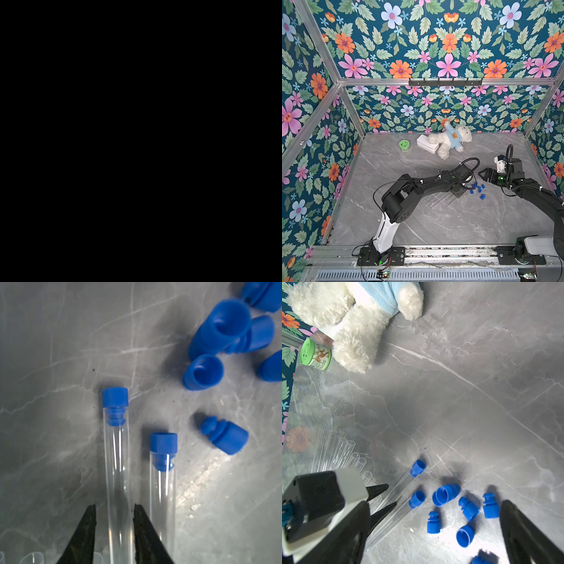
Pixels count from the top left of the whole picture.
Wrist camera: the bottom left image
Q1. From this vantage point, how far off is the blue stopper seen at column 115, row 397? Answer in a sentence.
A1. The range from the camera to the blue stopper seen at column 115, row 397 is 8.9 centimeters.

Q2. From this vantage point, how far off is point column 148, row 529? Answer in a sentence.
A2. The range from the camera to point column 148, row 529 is 7.7 centimeters.

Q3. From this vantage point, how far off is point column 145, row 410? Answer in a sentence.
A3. The range from the camera to point column 145, row 410 is 10.1 centimeters.

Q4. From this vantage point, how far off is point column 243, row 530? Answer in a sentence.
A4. The range from the camera to point column 243, row 530 is 10.7 centimeters.

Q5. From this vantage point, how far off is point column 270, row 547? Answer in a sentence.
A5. The range from the camera to point column 270, row 547 is 10.8 centimeters.

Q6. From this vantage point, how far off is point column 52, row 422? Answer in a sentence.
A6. The range from the camera to point column 52, row 422 is 9.8 centimeters.

